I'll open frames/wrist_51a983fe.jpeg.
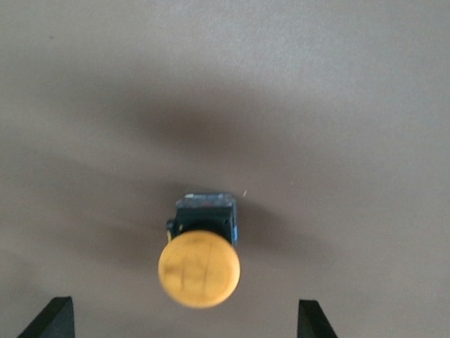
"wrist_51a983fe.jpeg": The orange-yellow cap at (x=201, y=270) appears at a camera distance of 18.0cm.
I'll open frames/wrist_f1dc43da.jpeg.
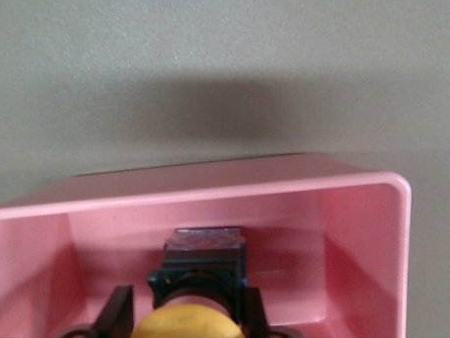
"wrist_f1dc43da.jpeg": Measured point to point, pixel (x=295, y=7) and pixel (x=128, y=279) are 15.8cm apart.
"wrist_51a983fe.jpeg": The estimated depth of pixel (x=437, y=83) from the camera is 23.5cm.
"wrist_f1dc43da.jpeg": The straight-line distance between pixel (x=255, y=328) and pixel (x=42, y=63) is 14.7cm.
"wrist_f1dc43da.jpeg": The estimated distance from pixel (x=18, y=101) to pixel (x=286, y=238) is 14.8cm.
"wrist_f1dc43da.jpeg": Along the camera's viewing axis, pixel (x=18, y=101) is 17.7cm out.
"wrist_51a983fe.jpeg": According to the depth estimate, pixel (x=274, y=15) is 22.5cm from the camera.
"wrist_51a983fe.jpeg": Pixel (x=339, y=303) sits 27.0cm from the camera.
